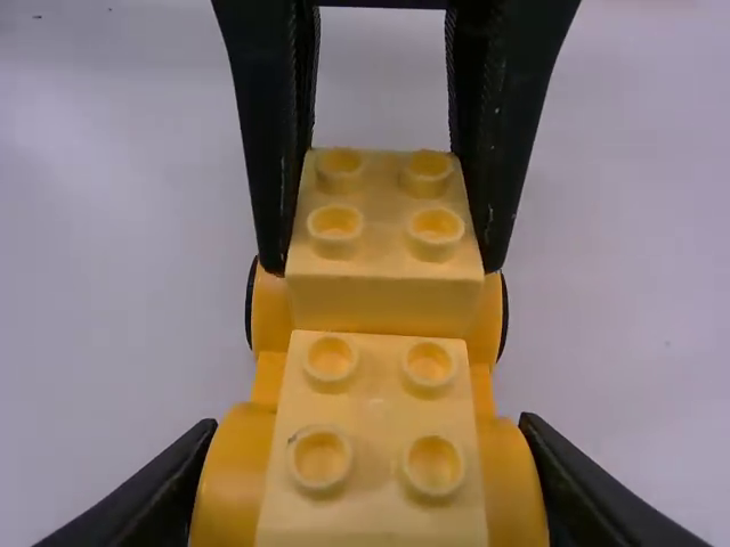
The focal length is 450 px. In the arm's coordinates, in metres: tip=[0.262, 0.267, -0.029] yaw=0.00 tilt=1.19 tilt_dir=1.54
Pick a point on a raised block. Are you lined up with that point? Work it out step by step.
Raised block: at (384, 244)
Going straight down, the gripper lands at: (369, 442)
Offset right in the picture: about 0.001 m
Offset up in the picture: about 0.019 m
Picture right, in the arm's axes = (cos(yaw), sin(yaw)) = (cos(0.00), sin(0.00)) = (1.000, 0.000)
Picture up, in the arm's axes = (-sin(yaw), cos(yaw)) = (0.000, 1.000)
Move = offset right * picture right + offset up * picture up = 0.001 * (1.000, 0.000) + 0.019 * (0.000, 1.000) = (0.001, 0.019) m
New position = tip + move = (0.262, 0.267) + (0.001, 0.019) = (0.263, 0.286) m
Distance to move = sqrt(0.001^2 + 0.019^2) = 0.019 m
Lined up (within 0.02 m)? 0.019 < 0.02, so yes
